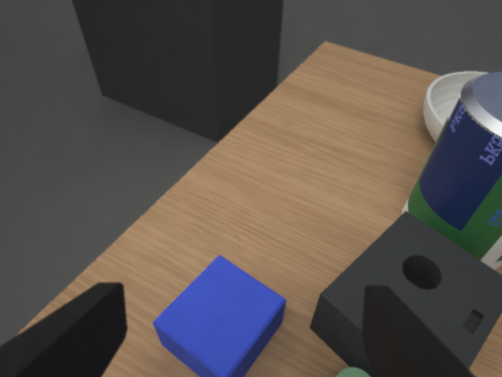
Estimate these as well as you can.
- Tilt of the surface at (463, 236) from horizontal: 90°
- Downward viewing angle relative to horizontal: 46°
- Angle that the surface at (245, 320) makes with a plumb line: 90°
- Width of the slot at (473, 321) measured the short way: 6 mm
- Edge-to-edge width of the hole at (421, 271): 21 mm
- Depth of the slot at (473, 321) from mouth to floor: 4 mm
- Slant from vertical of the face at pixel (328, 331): 0°
